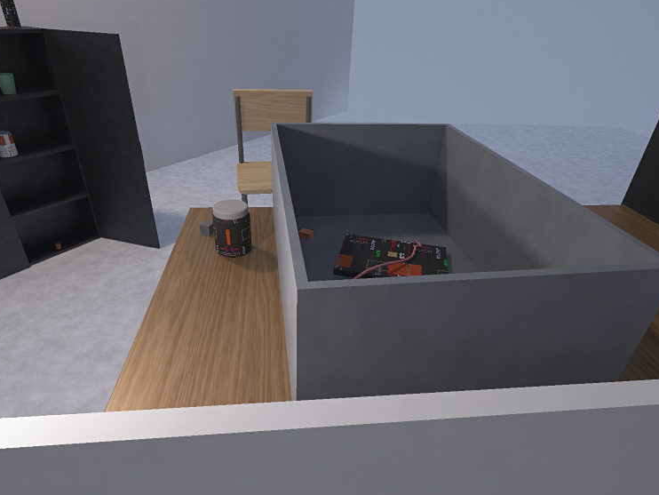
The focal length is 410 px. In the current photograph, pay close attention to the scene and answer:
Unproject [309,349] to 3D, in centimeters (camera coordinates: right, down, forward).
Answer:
(-2.0, 10.0, 40.0)

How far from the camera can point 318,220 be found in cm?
96.7

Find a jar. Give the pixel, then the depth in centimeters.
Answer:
[232,227], 77.6 centimeters

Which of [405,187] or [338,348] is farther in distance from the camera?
[405,187]

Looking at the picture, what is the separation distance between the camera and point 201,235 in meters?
0.885

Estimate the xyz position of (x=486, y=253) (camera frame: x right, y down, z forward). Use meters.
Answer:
(0.297, 0.012, 0.779)

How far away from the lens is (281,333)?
631 millimetres

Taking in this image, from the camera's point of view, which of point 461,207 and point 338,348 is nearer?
point 338,348

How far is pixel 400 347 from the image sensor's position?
0.419 m

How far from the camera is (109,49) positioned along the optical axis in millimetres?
1861

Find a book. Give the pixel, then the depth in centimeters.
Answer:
(386, 251), 83.1 centimeters

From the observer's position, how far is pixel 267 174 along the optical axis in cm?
219.5

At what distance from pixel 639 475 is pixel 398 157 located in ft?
2.434

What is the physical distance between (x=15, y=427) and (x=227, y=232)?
0.562m

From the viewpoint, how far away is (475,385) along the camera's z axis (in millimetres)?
470

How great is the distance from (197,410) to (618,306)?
43.6 centimetres

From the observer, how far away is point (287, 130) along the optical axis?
34.43 inches

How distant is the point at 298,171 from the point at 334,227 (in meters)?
0.148
